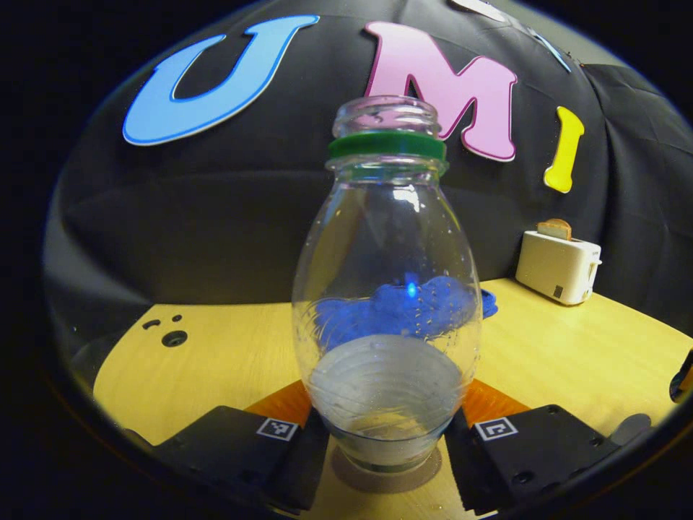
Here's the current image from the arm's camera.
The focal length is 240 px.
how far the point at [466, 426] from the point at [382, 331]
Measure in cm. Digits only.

6.2

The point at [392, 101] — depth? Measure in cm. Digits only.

6.2

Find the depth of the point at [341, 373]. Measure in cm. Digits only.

6.8

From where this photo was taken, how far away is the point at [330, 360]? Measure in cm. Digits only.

7.0

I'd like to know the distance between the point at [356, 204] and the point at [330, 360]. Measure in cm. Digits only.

5.8

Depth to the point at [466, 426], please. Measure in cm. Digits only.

5.9

